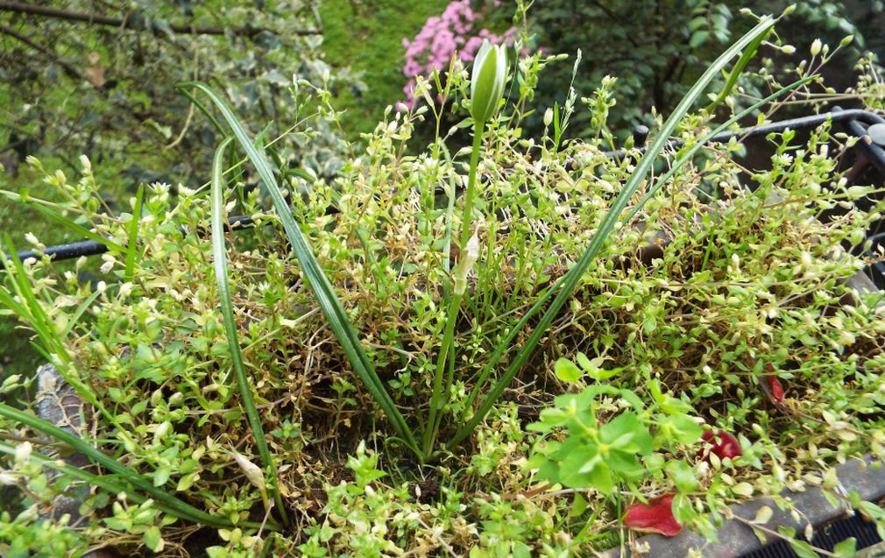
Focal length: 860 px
Can you estimate how wide the flower stem actually is?
=> 0.4 cm
From the image, estimate how long the flower stem really is.
=> 12.6 cm
Width of the ornithogalum bud at x=488, y=81 please.
=> 1.1 cm
What distance is the ornithogalum bud at x=488, y=81 from the camera at?
=> 28.0 cm
